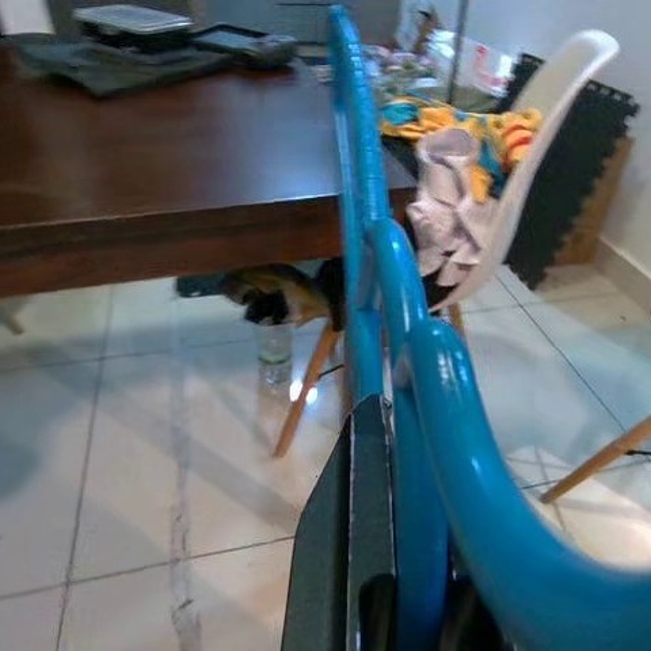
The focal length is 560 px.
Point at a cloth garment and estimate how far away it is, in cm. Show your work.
Location: (449, 223)
Edge pixels: (439, 283), (464, 129)
Apparent size = √((464 - 439)² + (283 - 129)²) = 156 px
Actual size ≈ 22.7 cm
Distance from the camera = focal length · actual size / apparent size = 560 · 22.7 / 156 = 81.5 cm
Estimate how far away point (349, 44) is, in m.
0.15
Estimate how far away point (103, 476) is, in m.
1.04
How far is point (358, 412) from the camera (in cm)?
9.4
